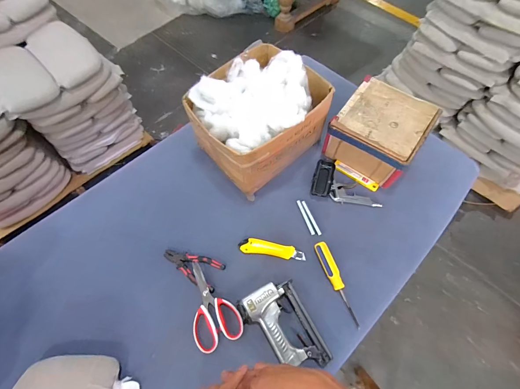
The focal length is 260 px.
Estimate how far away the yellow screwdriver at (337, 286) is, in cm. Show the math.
Edges: (317, 242), (359, 326)
Physical size across the view ≈ 21.6 cm
Size in the image = √((359 − 317)² + (326 − 242)²) = 94 px
Distance = focal length × physical size ÷ size in the image = 260 × 21.6 ÷ 94 = 59.7 cm
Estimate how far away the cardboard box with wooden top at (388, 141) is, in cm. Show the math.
Edges: (403, 92), (348, 176)
Physical size across the view ≈ 27.7 cm
Size in the image = √((403 − 348)² + (176 − 92)²) = 100 px
Distance = focal length × physical size ÷ size in the image = 260 × 27.7 ÷ 100 = 72.0 cm
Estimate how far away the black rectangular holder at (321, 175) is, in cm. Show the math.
Edges: (326, 158), (320, 196)
Physical size across the view ≈ 10.7 cm
Size in the image = √((326 − 320)² + (196 − 158)²) = 38 px
Distance = focal length × physical size ÷ size in the image = 260 × 10.7 ÷ 38 = 73.2 cm
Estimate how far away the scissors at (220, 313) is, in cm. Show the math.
Edges: (199, 263), (199, 350)
Physical size across the view ≈ 20.0 cm
Size in the image = 350 − 263 = 87 px
Distance = focal length × physical size ÷ size in the image = 260 × 20.0 ÷ 87 = 59.8 cm
